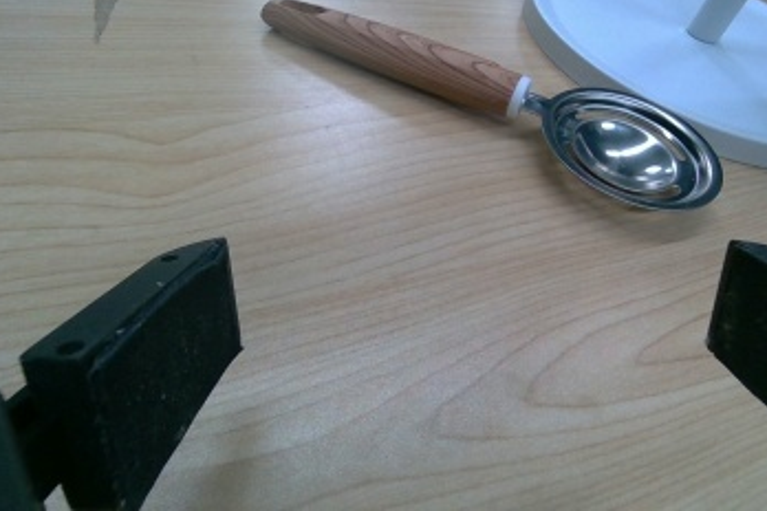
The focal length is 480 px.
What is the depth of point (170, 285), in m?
0.07
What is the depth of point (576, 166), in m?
0.18
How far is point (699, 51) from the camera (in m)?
0.26
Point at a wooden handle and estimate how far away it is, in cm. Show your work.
Location: (404, 56)
Endpoints: (385, 74), (402, 31)
Apparent span = √((402 - 385)² + (74 - 31)²) = 46 px
Real span ≈ 1.9 cm
Depth = focal length · real span / apparent span = 480 · 1.9 / 46 = 19.8 cm
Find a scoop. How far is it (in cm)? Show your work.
Location: (622, 142)
Endpoints: (369, 20), (718, 193)
Apparent span = √((718 - 369)² + (193 - 20)²) = 390 px
Real span ≈ 15.6 cm
Depth = focal length · real span / apparent span = 480 · 15.6 / 390 = 19.2 cm
